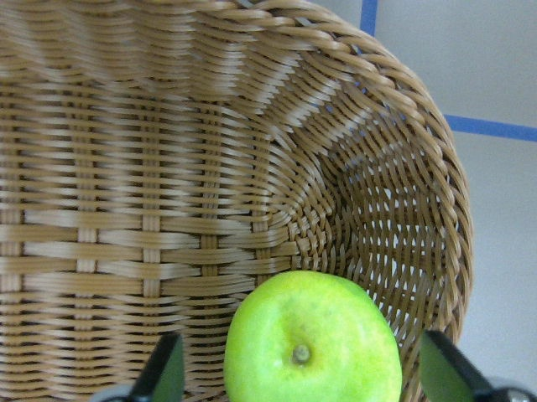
Q1. From the wrist camera view, how far is the green apple from the fingertips? No need to be exact.
A1. 21 mm

